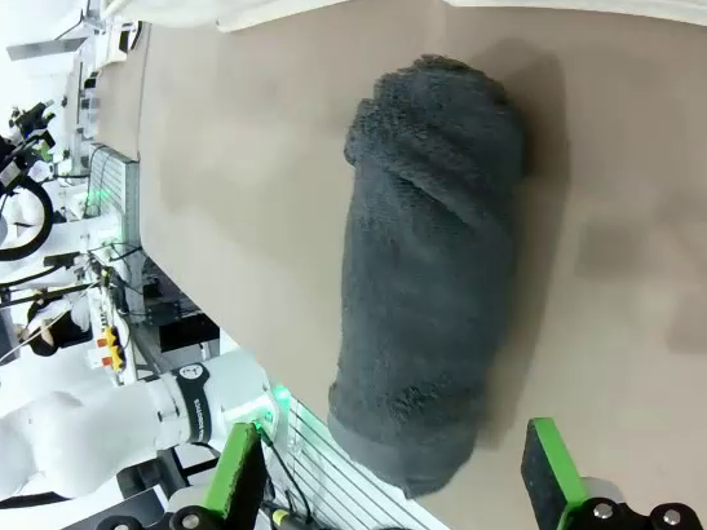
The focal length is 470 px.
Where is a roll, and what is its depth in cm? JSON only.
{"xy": [427, 273], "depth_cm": 18.8}
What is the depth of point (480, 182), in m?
0.178
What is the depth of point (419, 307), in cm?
19.4
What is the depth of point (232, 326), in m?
0.479
